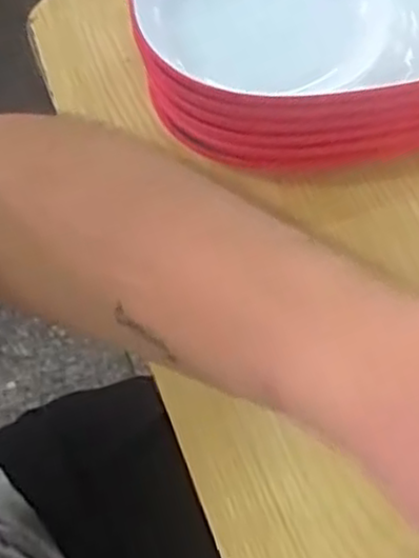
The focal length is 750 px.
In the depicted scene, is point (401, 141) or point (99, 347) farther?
point (99, 347)

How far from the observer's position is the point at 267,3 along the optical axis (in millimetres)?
432

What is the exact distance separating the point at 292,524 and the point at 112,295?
0.166 m

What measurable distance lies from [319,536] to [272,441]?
0.045 m

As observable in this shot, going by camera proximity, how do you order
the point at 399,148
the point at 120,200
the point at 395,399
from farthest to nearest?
1. the point at 399,148
2. the point at 120,200
3. the point at 395,399

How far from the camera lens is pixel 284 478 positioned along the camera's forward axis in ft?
1.217

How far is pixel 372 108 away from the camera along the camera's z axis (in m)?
0.369

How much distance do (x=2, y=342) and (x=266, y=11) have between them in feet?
2.872

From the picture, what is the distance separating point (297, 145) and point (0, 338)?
89.8cm

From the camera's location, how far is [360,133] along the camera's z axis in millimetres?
386

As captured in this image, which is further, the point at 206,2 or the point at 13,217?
the point at 206,2

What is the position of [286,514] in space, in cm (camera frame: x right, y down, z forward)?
(3.6, 10.5, 36.7)

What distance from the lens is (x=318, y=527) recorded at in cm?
36.2

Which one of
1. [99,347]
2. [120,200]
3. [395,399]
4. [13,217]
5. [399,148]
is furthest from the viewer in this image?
[99,347]

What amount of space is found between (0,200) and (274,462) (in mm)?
178

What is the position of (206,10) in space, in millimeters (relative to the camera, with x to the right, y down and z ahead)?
(-2, -156, 423)

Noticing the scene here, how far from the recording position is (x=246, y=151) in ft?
1.309

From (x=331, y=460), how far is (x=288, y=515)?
30 mm

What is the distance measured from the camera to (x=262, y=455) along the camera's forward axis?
0.375 m

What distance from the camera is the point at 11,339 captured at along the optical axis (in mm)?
1198

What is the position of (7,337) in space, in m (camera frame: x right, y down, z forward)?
(-0.302, 0.082, 1.198)

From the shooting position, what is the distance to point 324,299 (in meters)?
0.189

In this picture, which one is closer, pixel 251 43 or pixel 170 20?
pixel 170 20
